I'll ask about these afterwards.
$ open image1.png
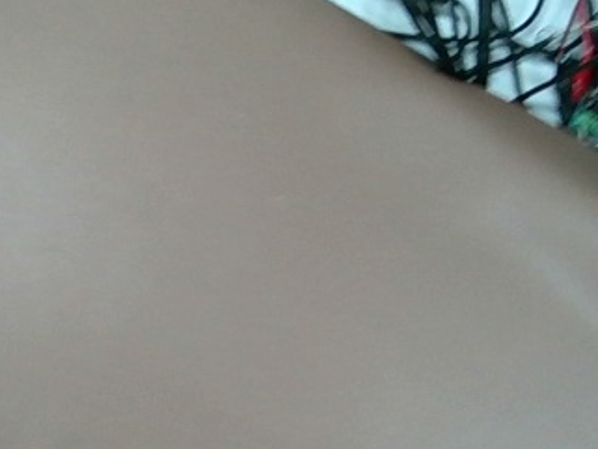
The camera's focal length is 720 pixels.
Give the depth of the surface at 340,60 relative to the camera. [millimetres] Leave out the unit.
582
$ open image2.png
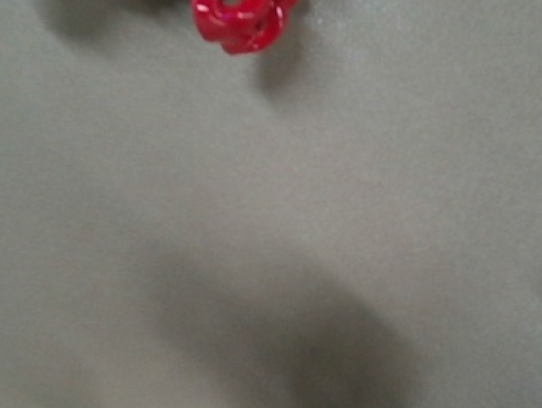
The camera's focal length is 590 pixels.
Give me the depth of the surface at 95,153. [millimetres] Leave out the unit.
167
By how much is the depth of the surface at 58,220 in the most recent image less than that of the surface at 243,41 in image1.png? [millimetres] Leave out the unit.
401
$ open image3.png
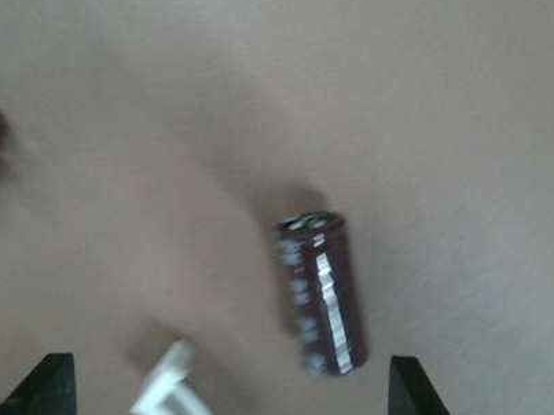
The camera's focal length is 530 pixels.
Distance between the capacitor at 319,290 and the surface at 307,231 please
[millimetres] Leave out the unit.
24
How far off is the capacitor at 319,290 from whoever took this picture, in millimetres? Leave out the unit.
210
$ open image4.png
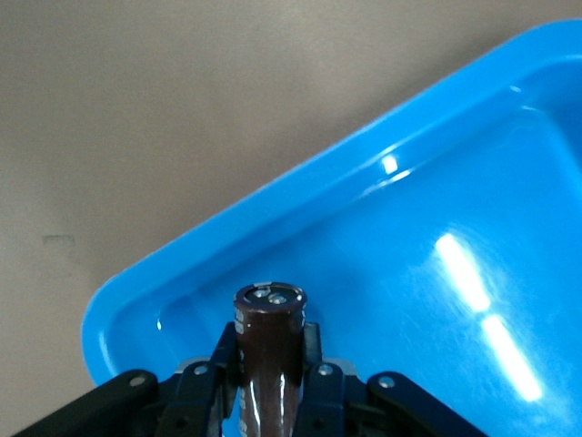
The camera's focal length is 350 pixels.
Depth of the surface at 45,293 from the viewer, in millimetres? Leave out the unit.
201
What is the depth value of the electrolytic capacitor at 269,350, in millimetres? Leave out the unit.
130
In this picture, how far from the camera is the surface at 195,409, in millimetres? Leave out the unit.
91
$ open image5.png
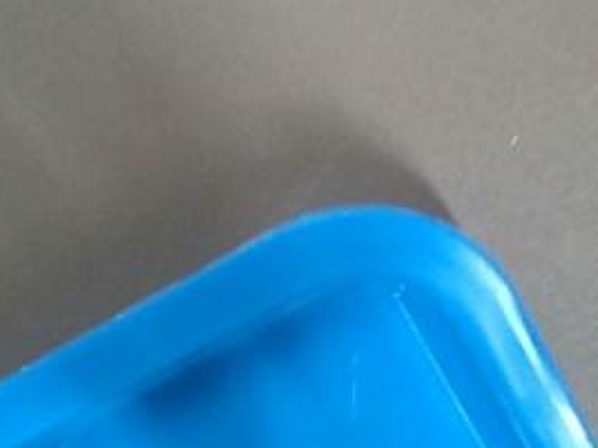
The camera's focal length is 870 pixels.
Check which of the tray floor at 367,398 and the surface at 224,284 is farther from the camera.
tray floor at 367,398
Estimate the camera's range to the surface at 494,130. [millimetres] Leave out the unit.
201
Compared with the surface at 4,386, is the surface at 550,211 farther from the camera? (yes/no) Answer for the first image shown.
Yes
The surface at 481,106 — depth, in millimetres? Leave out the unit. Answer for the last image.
200
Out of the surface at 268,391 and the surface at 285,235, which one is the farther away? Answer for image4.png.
surface at 285,235
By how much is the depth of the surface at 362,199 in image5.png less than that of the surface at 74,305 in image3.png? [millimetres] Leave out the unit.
34
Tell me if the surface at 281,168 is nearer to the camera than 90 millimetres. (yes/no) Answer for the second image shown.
No
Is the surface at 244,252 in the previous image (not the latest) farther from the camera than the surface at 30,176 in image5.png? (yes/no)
No
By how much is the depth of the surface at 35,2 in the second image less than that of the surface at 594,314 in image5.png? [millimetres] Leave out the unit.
44
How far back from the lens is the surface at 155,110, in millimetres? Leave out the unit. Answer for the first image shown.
553
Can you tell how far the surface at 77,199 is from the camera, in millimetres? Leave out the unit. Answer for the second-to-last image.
192
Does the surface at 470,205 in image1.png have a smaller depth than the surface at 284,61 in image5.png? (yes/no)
No
